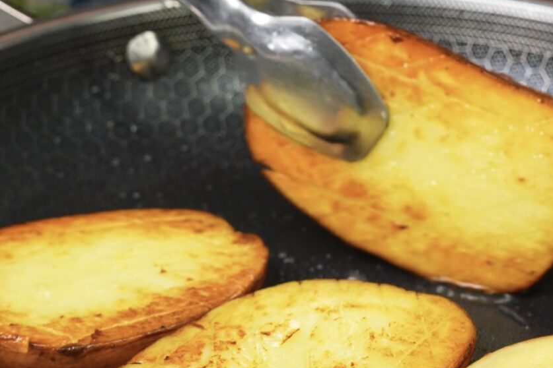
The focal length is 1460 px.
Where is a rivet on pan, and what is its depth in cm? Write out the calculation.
Pixel: (147, 55)
Endpoints: (139, 33), (156, 76)
Size in the image = sqrt((156 - 139)**2 + (76 - 33)**2) = 46 px
Real size ~ 1.5 cm
Depth = focal length * real size / size in the image = 1460 * 1.5 / 46 = 47.6 cm
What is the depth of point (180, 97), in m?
0.474
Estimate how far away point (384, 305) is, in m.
0.347
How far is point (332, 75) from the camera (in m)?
0.377
